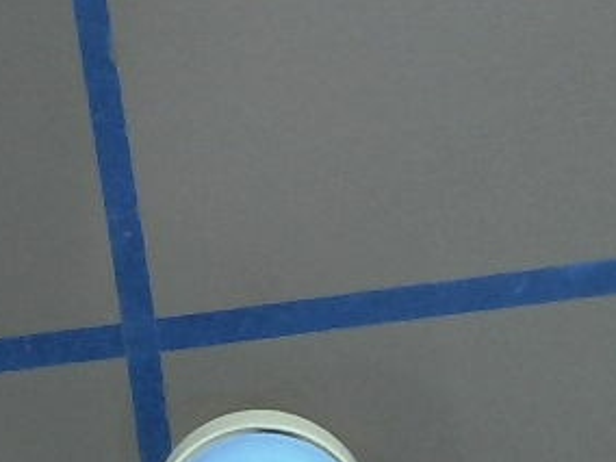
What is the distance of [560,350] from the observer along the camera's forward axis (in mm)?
297

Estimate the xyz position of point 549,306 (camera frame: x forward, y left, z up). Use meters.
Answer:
(0.296, -0.067, -0.021)

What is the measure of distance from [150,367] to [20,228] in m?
0.06

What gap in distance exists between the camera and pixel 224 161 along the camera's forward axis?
286 millimetres

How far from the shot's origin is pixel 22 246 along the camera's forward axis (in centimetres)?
28.5

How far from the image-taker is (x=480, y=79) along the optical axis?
28.9 cm

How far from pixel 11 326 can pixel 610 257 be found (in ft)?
0.56

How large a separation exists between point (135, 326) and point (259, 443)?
51 mm

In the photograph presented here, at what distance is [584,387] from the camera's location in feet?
0.98

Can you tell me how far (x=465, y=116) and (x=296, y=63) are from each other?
0.163 ft

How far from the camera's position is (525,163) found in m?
0.29

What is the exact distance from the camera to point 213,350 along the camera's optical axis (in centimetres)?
29.1

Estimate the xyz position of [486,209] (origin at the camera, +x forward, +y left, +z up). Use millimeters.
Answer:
(292, -50, 6)

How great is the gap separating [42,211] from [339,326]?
0.09 metres

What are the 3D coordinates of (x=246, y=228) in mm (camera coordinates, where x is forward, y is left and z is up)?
(288, 18, 1)

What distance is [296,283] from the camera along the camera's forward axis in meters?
0.29

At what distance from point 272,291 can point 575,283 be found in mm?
85

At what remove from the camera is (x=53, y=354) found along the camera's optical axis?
287 mm
